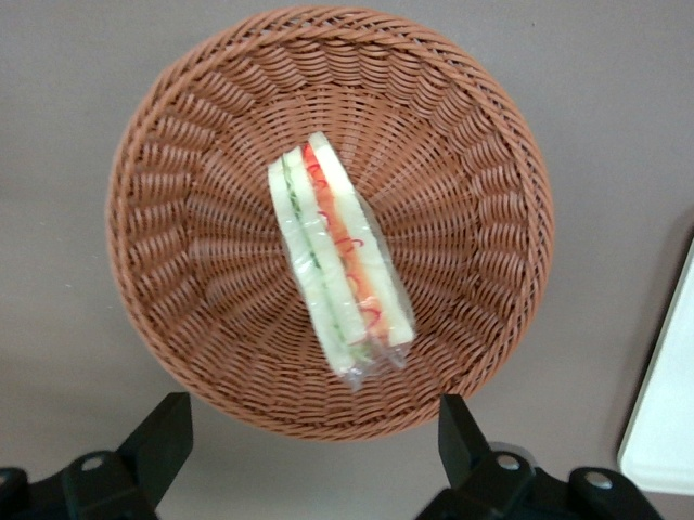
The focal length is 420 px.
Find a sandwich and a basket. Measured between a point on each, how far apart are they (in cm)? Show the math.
Sandwich: at (342, 259), depth: about 23.2 cm
Basket: at (175, 130), depth: about 26.9 cm
Gap in the image plane: about 13.6 cm
Depth gap = 26.9 - 23.2 = 3.7 cm
Straight-line distance = sqrt(gap in the image plane^2 + depth gap^2) = sqrt(13.6^2 + 3.7^2) = 14.1 cm
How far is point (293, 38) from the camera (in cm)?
23.8
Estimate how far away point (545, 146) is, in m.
0.306
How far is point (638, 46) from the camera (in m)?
0.286
